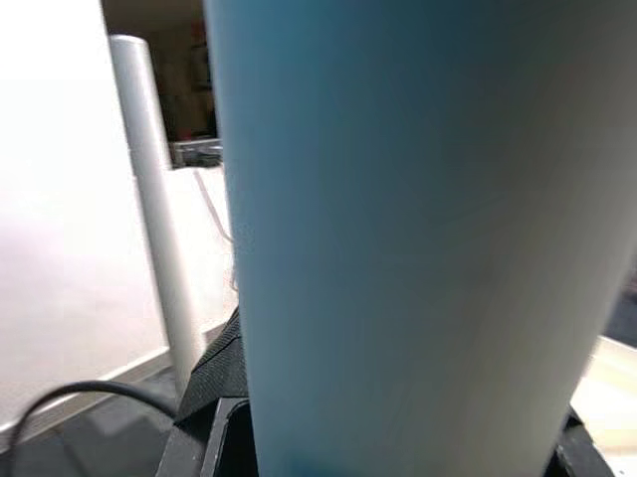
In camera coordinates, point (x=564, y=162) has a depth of 1.6 inches.
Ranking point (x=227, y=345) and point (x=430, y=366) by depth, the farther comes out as point (x=227, y=345).
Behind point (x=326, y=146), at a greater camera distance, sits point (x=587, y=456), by 0.8 inches.
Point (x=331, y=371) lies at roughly 2.0 inches from the camera.
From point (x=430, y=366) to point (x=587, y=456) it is 1.4 inches.
